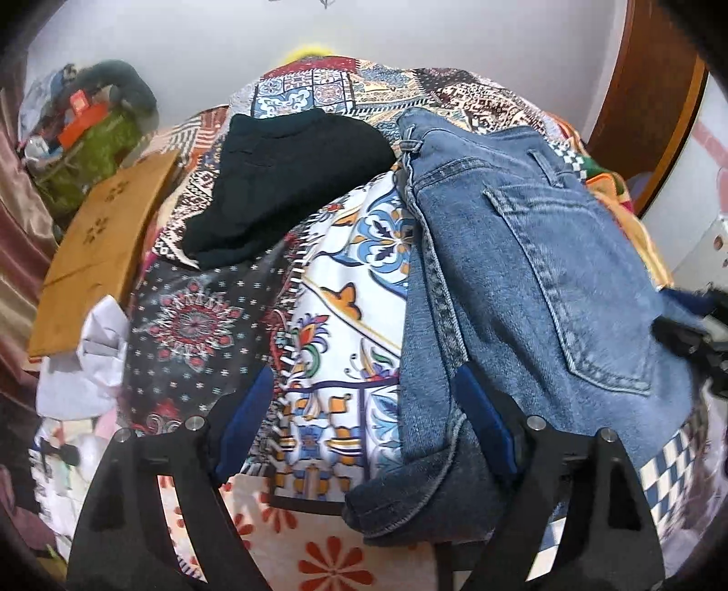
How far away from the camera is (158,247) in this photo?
26.4 centimetres

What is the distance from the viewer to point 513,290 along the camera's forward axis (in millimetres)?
126

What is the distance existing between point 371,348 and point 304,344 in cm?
4.4

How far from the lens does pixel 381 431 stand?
11.9 centimetres

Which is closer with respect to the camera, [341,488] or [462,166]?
[341,488]

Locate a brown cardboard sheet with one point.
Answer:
(103,255)

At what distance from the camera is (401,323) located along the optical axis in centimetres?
15.5

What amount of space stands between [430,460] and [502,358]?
0.057m

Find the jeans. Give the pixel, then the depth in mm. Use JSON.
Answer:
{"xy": [523, 282], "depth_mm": 125}

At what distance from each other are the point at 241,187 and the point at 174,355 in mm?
199

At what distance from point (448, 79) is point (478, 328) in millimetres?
663

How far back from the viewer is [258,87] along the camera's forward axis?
0.485 m

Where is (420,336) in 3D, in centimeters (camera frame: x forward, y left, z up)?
(13.7, -2.7, -2.1)

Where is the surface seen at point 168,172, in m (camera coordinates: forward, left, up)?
(0.452, 0.426, 0.263)

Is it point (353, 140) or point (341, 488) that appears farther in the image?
point (353, 140)

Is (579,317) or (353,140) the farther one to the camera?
(353,140)

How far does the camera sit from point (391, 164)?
0.874 feet

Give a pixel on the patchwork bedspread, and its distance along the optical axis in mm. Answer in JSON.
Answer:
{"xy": [351, 291], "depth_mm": 178}

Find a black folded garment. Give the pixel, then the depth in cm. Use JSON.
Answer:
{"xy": [282, 182], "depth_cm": 28.2}

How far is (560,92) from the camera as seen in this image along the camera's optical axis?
1.209m

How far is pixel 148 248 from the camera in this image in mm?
375
